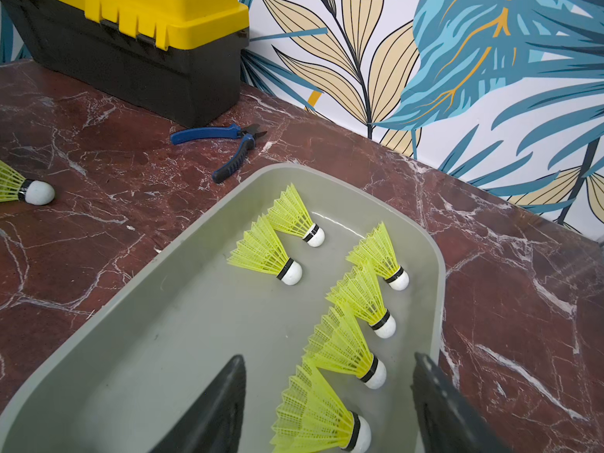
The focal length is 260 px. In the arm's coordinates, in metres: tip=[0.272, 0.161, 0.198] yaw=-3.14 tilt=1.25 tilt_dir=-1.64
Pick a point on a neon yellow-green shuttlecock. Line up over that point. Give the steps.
Neon yellow-green shuttlecock: pixel (258, 254)
Going straight down, the gripper lands at: (282, 439)
Gap right in the image: about -0.049 m
Gap up in the image: about 0.142 m
Image right, in the arm's axes = (cos(yaw), sin(yaw)) = (cos(-3.14), sin(-3.14)) = (-1.000, -0.002)
Image up, in the arm's axes = (-sin(yaw), cos(yaw)) = (0.002, -1.000)
Move = gap right * image right + gap up * image up = -0.049 * (-1.000, -0.002) + 0.142 * (0.002, -1.000) = (0.049, -0.142) m
Target = tip + move = (0.272, 0.161) + (0.049, -0.142) = (0.321, 0.019) m
Length of the move = sqrt(0.049^2 + (-0.142)^2) = 0.150 m
Lined up already (within 0.02 m)? 0.150 >= 0.02, so no
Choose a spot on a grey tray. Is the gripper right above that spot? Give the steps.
Grey tray: pixel (199, 311)
Going straight down, the gripper lands at: (282, 439)
Gap right in the image: about -0.099 m
Gap up in the image: about 0.095 m
Image right, in the arm's axes = (cos(yaw), sin(yaw)) = (cos(-3.14), sin(-3.14)) = (-1.000, -0.002)
Image up, in the arm's axes = (-sin(yaw), cos(yaw)) = (0.002, -1.000)
Move = gap right * image right + gap up * image up = -0.099 * (-1.000, -0.002) + 0.095 * (0.002, -1.000) = (0.099, -0.095) m
Target = tip + move = (0.272, 0.161) + (0.099, -0.095) = (0.371, 0.066) m
Length of the move = sqrt(0.099^2 + (-0.095)^2) = 0.137 m
Lined up (within 0.02 m)? 0.137 >= 0.02, so no
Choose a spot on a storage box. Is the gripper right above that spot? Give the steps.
Storage box: pixel (152, 44)
Going straight down, the gripper lands at: (282, 439)
Gap right in the image: about -0.229 m
Gap up in the image: about 0.353 m
Image right, in the arm's axes = (cos(yaw), sin(yaw)) = (cos(-3.14), sin(-3.14)) = (-1.000, -0.002)
Image up, in the arm's axes = (-sin(yaw), cos(yaw)) = (0.002, -1.000)
Move = gap right * image right + gap up * image up = -0.229 * (-1.000, -0.002) + 0.353 * (0.002, -1.000) = (0.230, -0.353) m
Target = tip + move = (0.272, 0.161) + (0.230, -0.353) = (0.502, -0.192) m
Length of the move = sqrt(0.230^2 + (-0.353)^2) = 0.421 m
Lined up (within 0.02 m)? 0.421 >= 0.02, so no
